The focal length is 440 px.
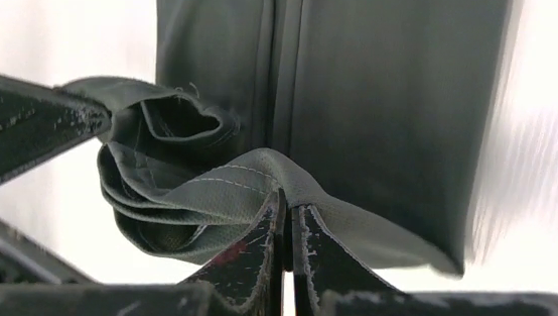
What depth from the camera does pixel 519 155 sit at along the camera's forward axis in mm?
188

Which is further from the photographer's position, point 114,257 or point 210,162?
point 114,257

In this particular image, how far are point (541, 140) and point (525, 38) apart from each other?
0.04 meters

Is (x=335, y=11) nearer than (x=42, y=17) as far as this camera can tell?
Yes

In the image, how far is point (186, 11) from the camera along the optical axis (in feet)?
0.95

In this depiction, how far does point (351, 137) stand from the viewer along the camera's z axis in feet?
0.77

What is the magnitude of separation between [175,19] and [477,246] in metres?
0.23

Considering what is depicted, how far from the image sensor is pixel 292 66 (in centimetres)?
25.1

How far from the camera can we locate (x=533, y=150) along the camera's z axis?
0.18 meters

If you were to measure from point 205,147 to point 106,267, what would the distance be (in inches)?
8.76

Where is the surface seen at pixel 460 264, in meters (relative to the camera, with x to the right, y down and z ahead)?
(0.088, 0.051, 0.208)

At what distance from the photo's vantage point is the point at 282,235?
0.11 meters

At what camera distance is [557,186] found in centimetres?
18.0

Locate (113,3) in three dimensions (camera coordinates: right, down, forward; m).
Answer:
(-0.130, -0.122, 0.344)

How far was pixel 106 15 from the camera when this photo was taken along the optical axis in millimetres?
352

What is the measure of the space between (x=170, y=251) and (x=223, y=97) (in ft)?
0.38

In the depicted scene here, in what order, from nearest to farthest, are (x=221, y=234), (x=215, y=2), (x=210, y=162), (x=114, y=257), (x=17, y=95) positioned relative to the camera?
(x=221, y=234), (x=17, y=95), (x=210, y=162), (x=215, y=2), (x=114, y=257)

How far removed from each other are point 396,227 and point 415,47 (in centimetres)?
8.7

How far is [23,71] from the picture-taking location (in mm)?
444

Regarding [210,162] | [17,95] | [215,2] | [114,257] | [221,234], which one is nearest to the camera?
[221,234]

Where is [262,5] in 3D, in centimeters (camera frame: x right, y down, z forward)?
(-1.0, -9.1, 25.8)

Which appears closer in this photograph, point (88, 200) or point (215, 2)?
point (215, 2)

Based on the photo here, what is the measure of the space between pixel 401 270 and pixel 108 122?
16.9cm
